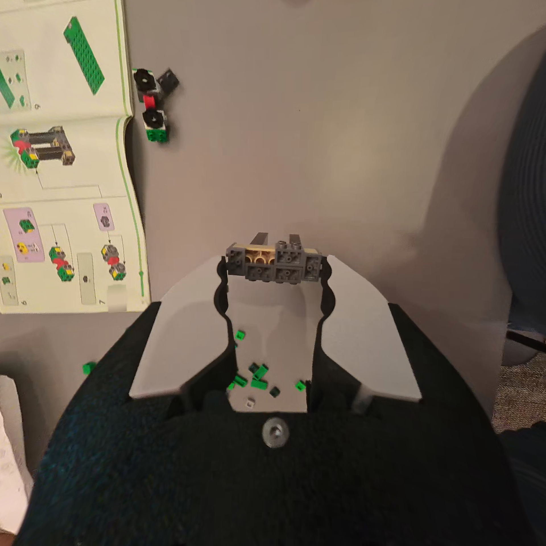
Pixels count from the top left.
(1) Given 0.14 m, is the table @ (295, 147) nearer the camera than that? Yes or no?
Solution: No.
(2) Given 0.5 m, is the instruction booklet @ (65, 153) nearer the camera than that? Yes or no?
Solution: Yes.
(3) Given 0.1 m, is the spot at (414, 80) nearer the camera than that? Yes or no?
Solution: No.
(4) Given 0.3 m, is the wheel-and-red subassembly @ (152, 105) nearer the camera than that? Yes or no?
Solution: Yes.
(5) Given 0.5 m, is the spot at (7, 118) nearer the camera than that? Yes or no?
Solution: Yes.
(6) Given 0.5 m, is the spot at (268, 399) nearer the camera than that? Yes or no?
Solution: Yes.
